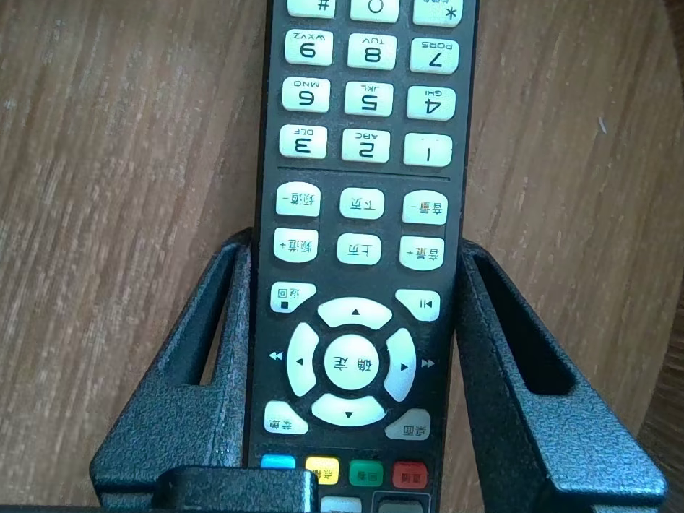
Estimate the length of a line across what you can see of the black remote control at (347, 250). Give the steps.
Physical span ≈ 4.0 cm
Endpoints: (255, 244), (455, 258)
Span in pixels = √((455 − 255)² + (258 − 244)²) = 200 px
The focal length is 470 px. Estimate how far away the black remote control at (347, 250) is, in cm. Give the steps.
Distance from the camera = focal length × physical span / span in pixels = 470 × 4.0 / 200 = 9.4 cm
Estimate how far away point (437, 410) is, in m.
0.094
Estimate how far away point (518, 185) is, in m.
0.136
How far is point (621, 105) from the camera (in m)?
0.139
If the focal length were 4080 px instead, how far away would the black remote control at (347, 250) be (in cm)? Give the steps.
Distance from the camera = focal length × physical span / span in pixels = 4080 × 4.0 / 200 = 81.6 cm
